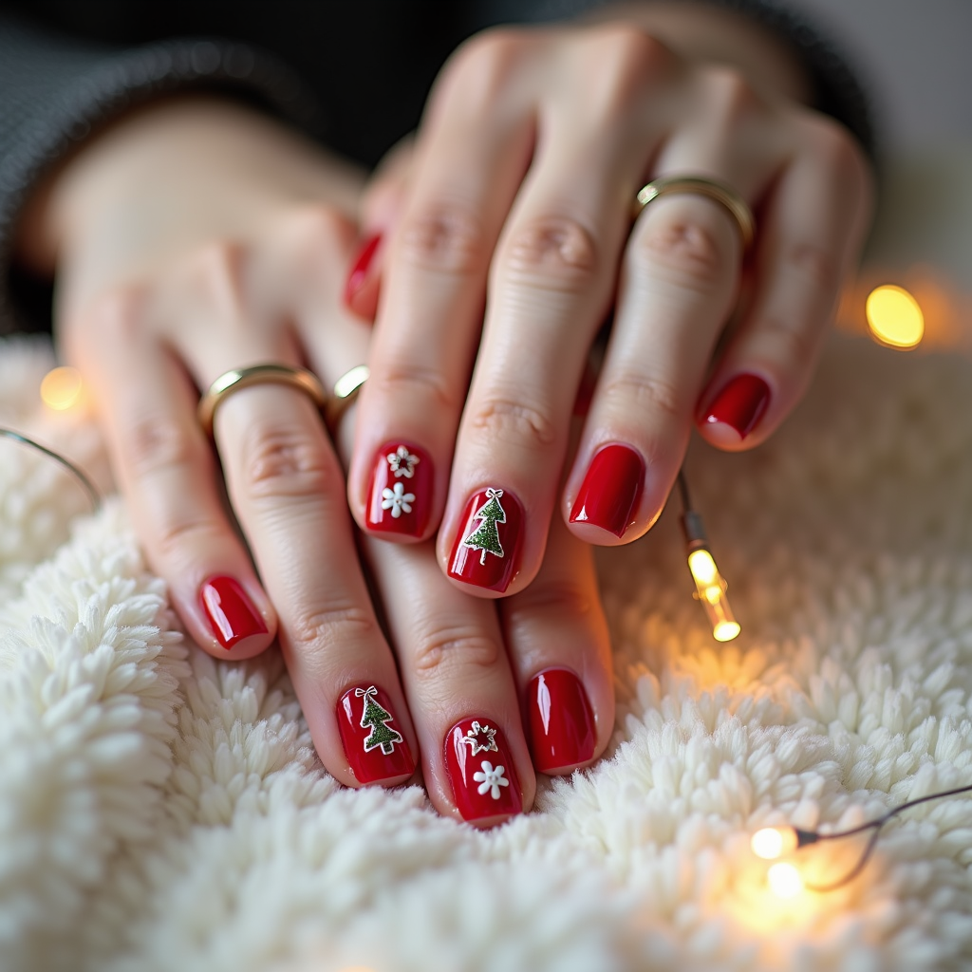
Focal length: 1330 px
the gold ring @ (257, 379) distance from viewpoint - 9 inches
